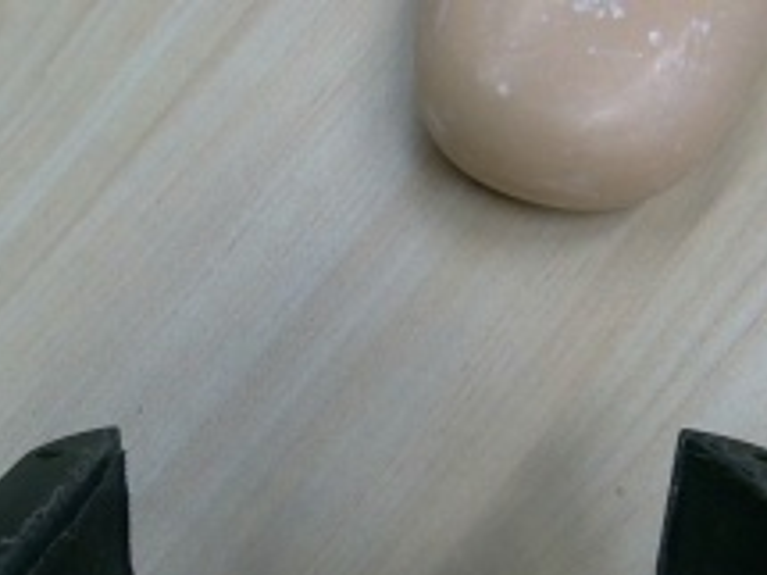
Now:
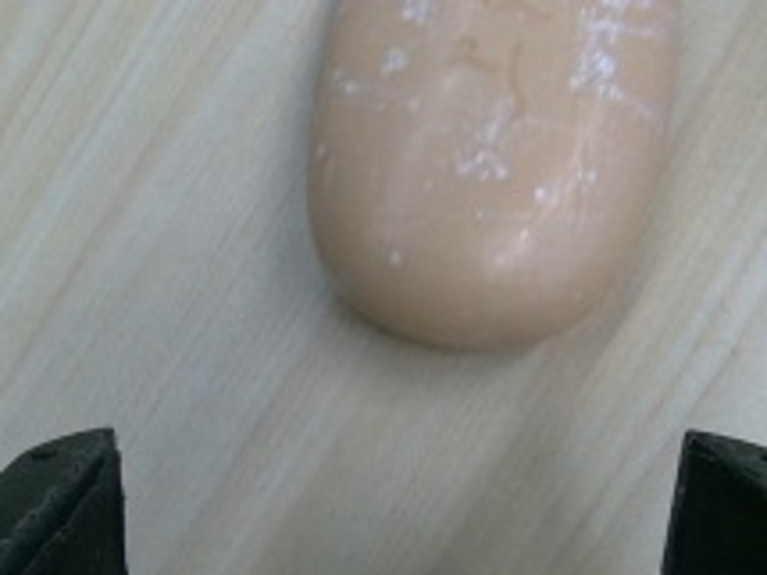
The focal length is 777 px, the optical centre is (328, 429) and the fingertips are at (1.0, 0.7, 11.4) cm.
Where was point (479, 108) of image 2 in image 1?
out of view
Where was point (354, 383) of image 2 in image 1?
[437, 239]
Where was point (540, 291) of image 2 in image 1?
[643, 134]
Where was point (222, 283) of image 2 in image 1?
[312, 137]
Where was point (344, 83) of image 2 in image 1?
out of view
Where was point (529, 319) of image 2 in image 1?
[629, 164]
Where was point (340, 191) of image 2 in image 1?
[453, 23]
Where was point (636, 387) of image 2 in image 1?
[720, 272]
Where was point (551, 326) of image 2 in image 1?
[648, 181]
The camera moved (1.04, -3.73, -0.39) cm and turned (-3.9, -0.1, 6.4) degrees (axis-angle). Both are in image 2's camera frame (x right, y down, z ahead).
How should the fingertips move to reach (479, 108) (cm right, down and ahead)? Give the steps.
In image 1: out of view, so can't triangulate
Depth by eye: about 11.8 cm
Right of the camera = (x - centre x) * depth / focal length = (479 - 328) * 11.8 / 777 = 2.3 cm
Down from the camera = (y - centre y) * depth / focal length = (108 - 429) * 11.8 / 777 = -4.9 cm
From the fingertips = (right, down, depth) - fingertips = (2.3, -4.9, 11.8) - (1.0, 0.7, 11.4) = (1.3, -5.6, 0.4) cm
If I closed now, would that point be between the fingertips? no
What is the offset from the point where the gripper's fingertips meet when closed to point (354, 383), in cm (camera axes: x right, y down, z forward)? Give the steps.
In image 1: (437, 239)
Lens distortion: small
Without the rotation = (437, 239) rotated by (3.9, 0.1, -6.4) degrees = (415, 171)
Parallax in y = 171 - 383 = -212 px
Pixels from centre = 171 - 429 = -258 px
Depth = (focal length * move down - pixels from centre * move ahead) / parallax = (777 * (-3.73) - (-258) * (-0.39)) / (-212) = (-2898.21 - 100.62) / (-212) = -2998.83 / (-212) = 14.1 cm
Right of the camera = (x - centre x) * depth / focal length = (354 - 328) * 14.1 / 777 = 0.5 cm
Down from the camera = (y - centre y) * depth / focal length = (383 - 429) * 14.1 / 777 = -0.8 cm
From the fingertips = (right, down, depth) - fingertips = (0.5, -0.8, 14.1) - (1.0, 0.7, 11.4) = (-0.5, -1.5, 2.7) cm
If I closed now, would that point be between the fingertips? no
